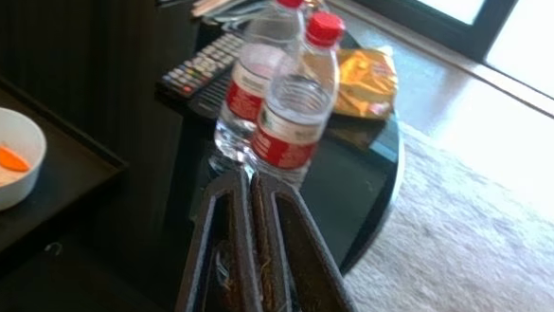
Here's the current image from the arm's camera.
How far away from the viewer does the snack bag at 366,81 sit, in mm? 823 mm
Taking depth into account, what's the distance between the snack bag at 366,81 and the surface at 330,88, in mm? 239 mm
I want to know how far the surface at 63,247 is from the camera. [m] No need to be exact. 0.54 m
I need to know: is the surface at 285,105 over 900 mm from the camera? no
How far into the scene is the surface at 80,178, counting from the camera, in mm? 611 mm
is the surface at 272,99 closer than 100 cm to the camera yes
